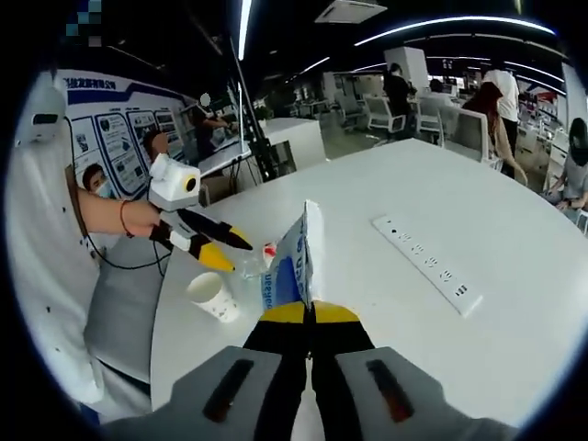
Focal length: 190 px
[INFO] measured depth of the point at column 469, row 181 (centimeters): 46.3
[INFO] nearer of the point at column 429, row 355 and the point at column 445, row 115: point at column 429, row 355
[INFO] depth at the point at column 424, row 232 (centimeters): 36.0
[INFO] the point at column 231, row 286 distance from lens (centimeters): 36.7
[INFO] less depth (the point at column 407, row 175 vs the point at column 433, row 267): point at column 433, row 267
[INFO] d(the point at column 433, row 267, the point at column 231, row 286) (centimeters): 40.1
[INFO] straight-line distance the point at column 424, row 232 to the point at column 429, row 355 (centimeters): 25.9
